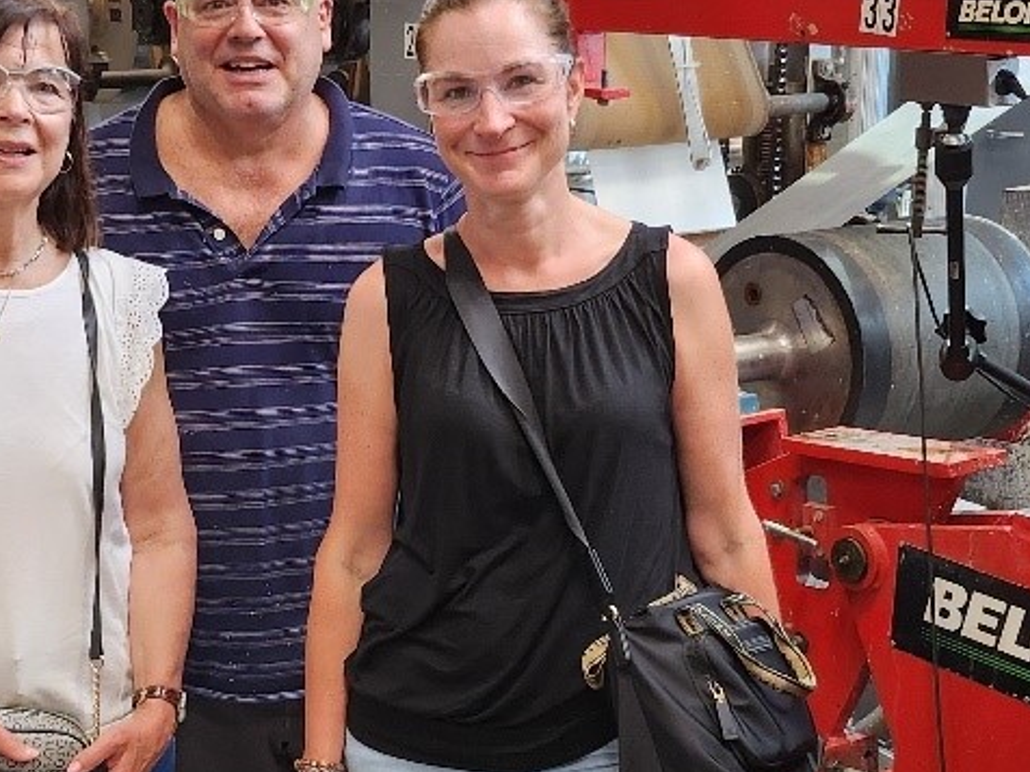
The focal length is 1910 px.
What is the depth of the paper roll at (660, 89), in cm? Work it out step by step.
Endpoints: (584, 104), (768, 103)
True size ≈ 36.4 cm
Size in pixels = √((768 - 584)² + (104 - 103)²) = 184 px
Depth = focal length × true size / size in pixels = 1910 × 36.4 / 184 = 377.8 cm
